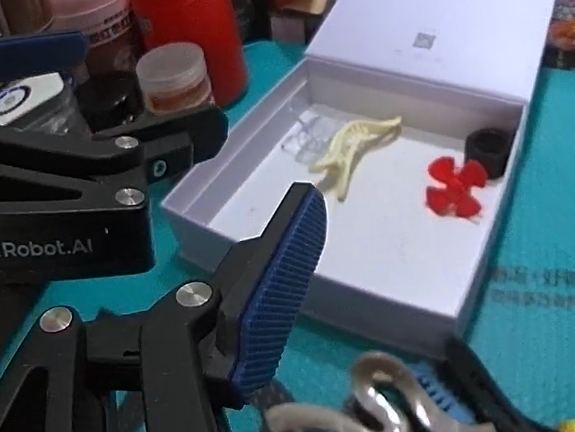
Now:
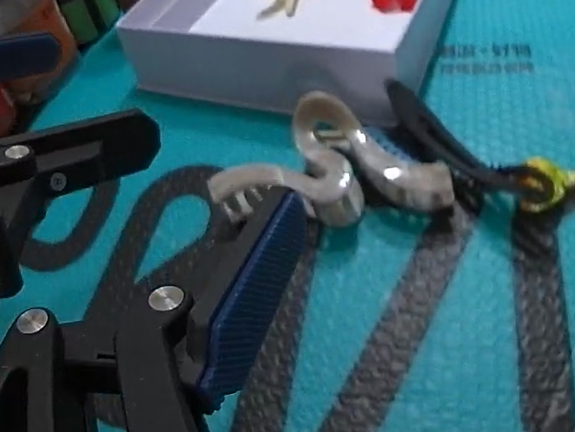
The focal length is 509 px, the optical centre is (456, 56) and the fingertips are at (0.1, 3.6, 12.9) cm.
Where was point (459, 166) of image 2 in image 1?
[504, 420]
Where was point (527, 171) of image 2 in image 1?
out of view
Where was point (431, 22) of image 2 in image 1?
[487, 246]
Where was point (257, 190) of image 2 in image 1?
[316, 431]
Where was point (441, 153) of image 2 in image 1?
[487, 405]
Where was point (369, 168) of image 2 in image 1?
[420, 417]
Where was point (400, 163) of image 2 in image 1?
[453, 424]
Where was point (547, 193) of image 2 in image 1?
out of view
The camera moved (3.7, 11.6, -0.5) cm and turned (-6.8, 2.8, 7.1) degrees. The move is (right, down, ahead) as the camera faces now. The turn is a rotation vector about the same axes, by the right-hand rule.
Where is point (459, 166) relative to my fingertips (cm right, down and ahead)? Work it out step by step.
Same point in image 1: (504, 420)
Lens distortion: too large to triangulate
Depth by eye ~ 26.3 cm
Right of the camera = (x - centre x) * depth / focal length = (459 - 456) * 26.3 / 509 = 0.2 cm
Down from the camera = (y - centre y) * depth / focal length = (166 - 56) * 26.3 / 509 = 5.7 cm
From the fingertips = (right, down, depth) - fingertips = (0.2, 5.7, 26.3) - (0.1, 3.6, 12.9) = (0.1, 2.1, 13.4) cm
Would closing now pinch that exact spot? no
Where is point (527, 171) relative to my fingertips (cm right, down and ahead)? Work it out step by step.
Same point in image 1: out of view, so can't triangulate
Depth by eye ~ 24.9 cm
Right of the camera ~ 3.6 cm
Down from the camera ~ 5.8 cm
From the fingertips = (right, down, depth) - fingertips = (3.6, 5.8, 24.9) - (0.1, 3.6, 12.9) = (3.5, 2.2, 12.0) cm
Would closing now pinch that exact spot? no
